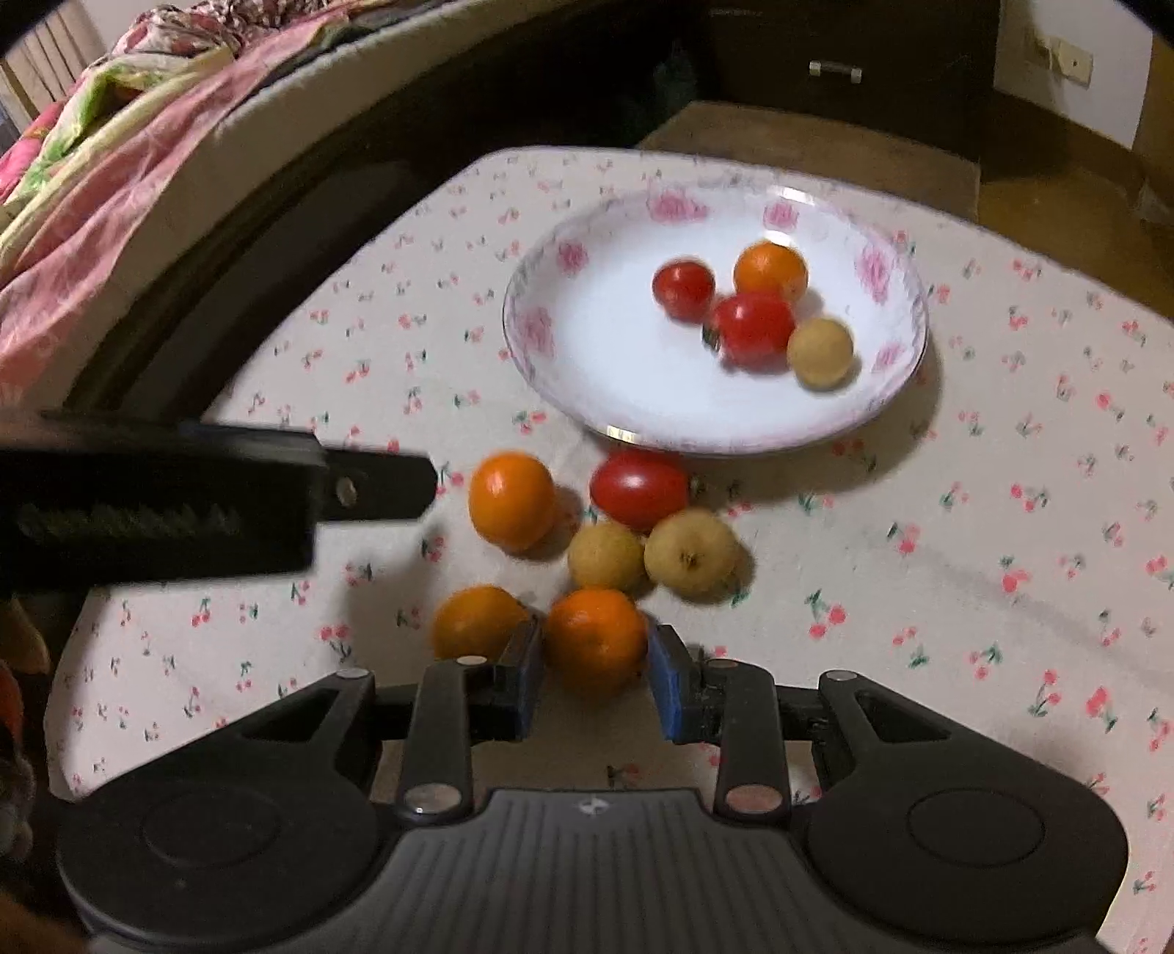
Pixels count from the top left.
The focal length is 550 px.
Width across the small orange fruit at (511, 488), please. Report lengths in centimetres. Round it.

3 centimetres

I need to know which of the small orange fruit at (511, 488) and the white floral plate is farther from the camera.

the white floral plate

Give me the direct distance from the small orange fruit at (511, 488) to the white floral plate at (588, 336). Report lengths in centimetres. Round it.

10 centimetres

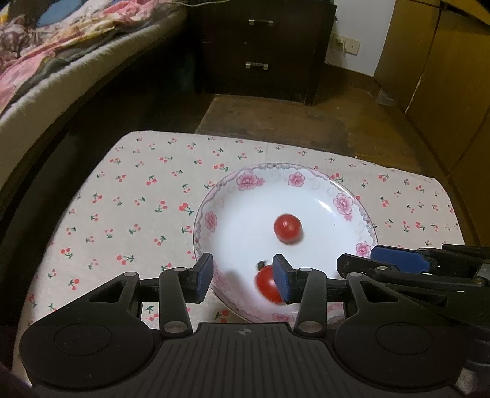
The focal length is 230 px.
Width across the small round tomato at (286, 226), please. Report lengths in centimetres. Round it.

3 centimetres

Give me the direct distance from the white floral plate at (237, 214) to the small round tomato at (286, 226). Report lengths in centimetres. Round it.

6 centimetres

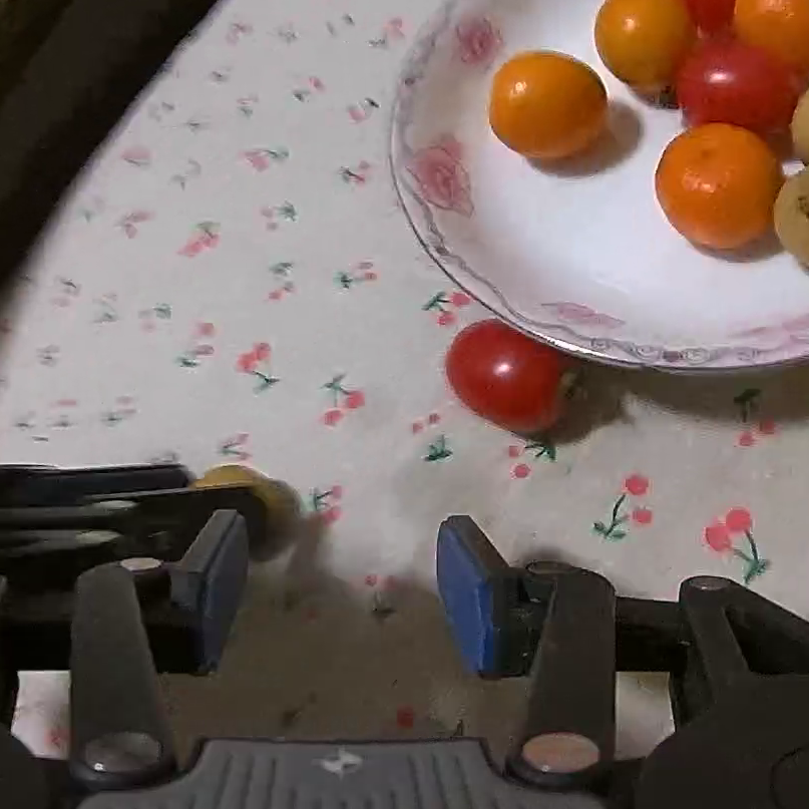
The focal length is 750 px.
Width across the red tomato at (502, 373), please. Report lengths in centimetres. Round it.

2 centimetres

Give me the direct distance from the red tomato at (502, 373) to the floral white plate at (569, 252). Report lengths in centimetres. Round it.

5 centimetres

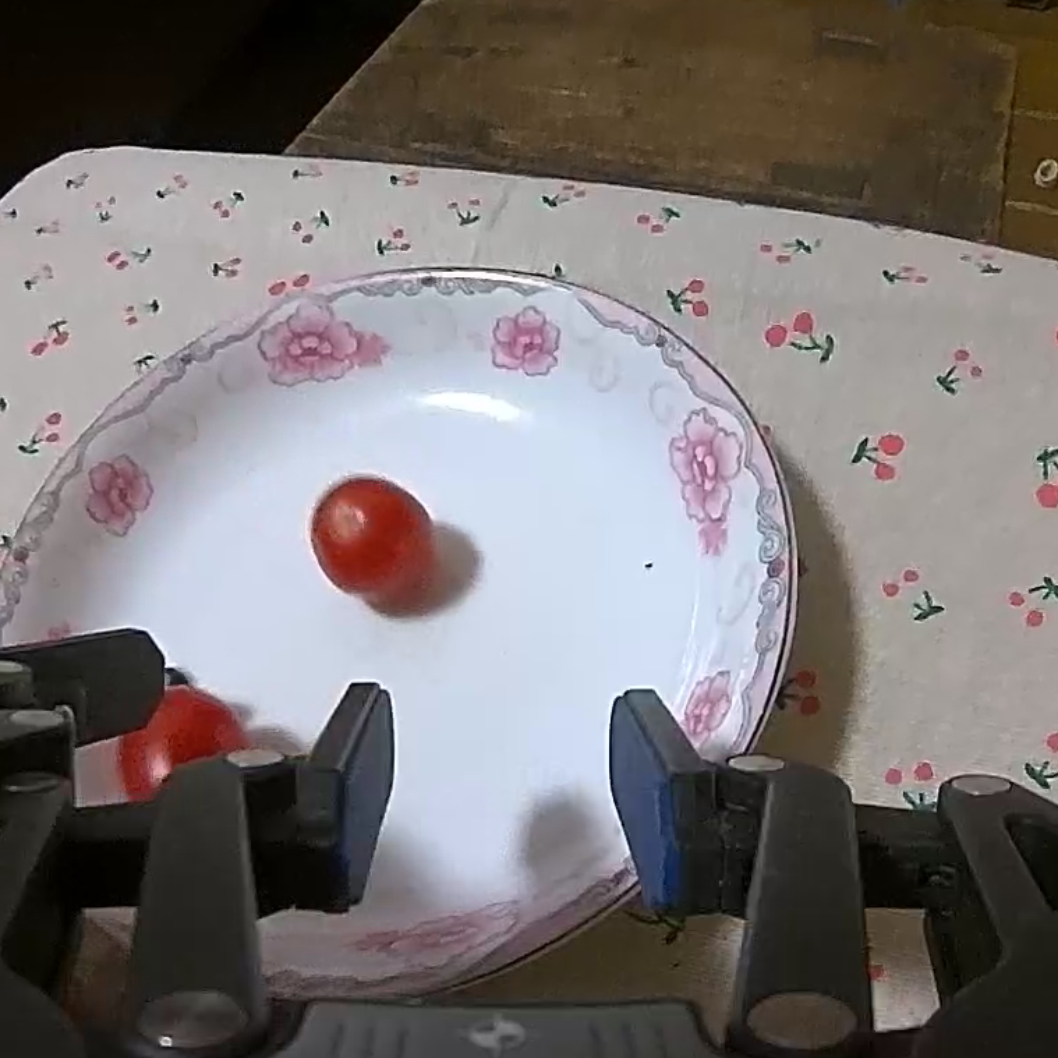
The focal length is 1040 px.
Width across the oval tomato at (372, 531), please. Report lengths in centimetres. Round it.

3 centimetres

Give me the direct distance from the oval tomato at (372, 531) to the plate at (597, 480). Report lengths in centimetres. Round it.

6 centimetres

